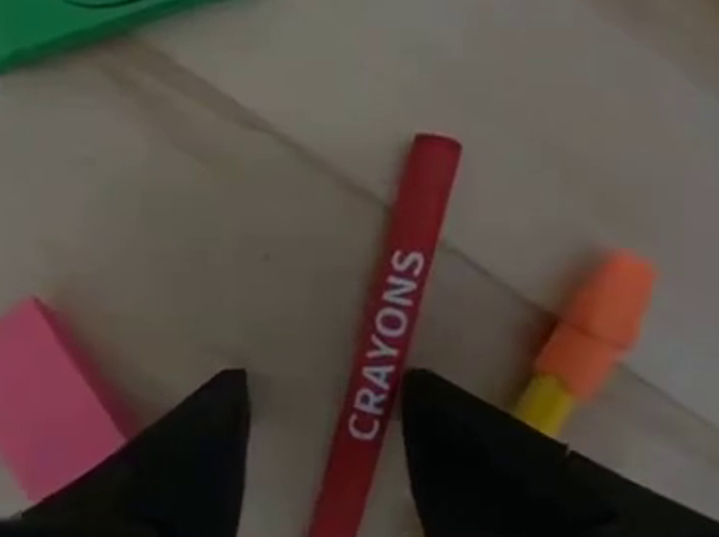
### Would the claim 'the pink eraser at column 30, row 396 sits to the left of the orange-tipped pencil at column 554, row 376 from the camera's view' be a mistake?
No.

### If the image is cropped to the columns between its left edge and the red crayon at column 383, row 376's center, is the pink eraser at column 30, row 396's center inside the crop?
Yes.

### If a robot used the red crayon at column 383, row 376's position as its estimate of where the orange-tipped pencil at column 554, row 376 is, which way would that estimate be off in the image, left or right?
Left.

